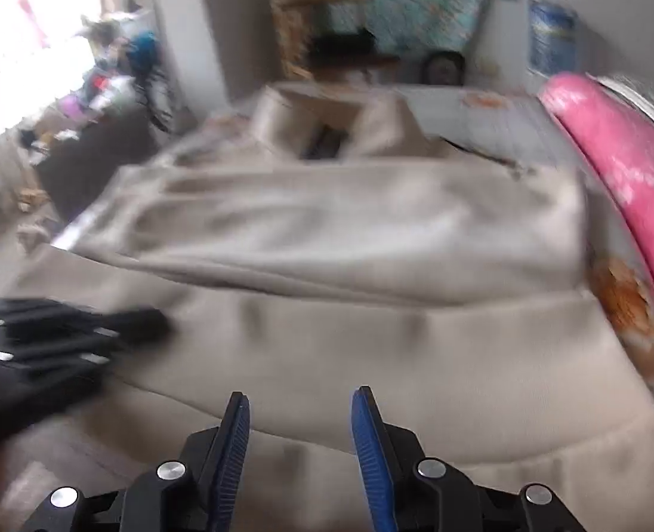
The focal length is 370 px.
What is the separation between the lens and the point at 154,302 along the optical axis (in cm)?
22.8

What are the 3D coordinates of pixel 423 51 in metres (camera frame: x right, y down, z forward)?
(0.498, -1.096, 1.586)

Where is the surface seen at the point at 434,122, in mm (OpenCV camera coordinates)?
(152, -205, 478)

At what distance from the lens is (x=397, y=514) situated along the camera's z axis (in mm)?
64

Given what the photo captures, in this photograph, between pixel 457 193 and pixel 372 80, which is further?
pixel 372 80

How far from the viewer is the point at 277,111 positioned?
14.70 inches

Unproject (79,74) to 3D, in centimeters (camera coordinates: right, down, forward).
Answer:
(-174.9, -149.1, 198.1)

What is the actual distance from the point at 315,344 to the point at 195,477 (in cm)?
12.3

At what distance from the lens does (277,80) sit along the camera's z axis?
1.937 meters

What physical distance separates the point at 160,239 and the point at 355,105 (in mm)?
265

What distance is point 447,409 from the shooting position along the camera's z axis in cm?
15.6

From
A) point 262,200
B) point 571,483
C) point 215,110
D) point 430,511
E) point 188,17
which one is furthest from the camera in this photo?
point 215,110

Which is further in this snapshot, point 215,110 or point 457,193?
point 215,110

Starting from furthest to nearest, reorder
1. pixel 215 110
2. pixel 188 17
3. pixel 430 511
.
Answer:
pixel 215 110, pixel 188 17, pixel 430 511

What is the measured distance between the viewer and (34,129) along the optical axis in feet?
4.023

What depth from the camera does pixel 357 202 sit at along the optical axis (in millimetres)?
297

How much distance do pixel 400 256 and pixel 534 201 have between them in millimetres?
141

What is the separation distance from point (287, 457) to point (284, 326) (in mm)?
75

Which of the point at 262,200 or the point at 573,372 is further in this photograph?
the point at 262,200

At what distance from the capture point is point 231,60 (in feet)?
5.332

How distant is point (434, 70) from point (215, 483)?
188.4 cm

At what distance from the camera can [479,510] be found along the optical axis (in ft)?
0.191

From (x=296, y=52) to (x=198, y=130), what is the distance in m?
1.204
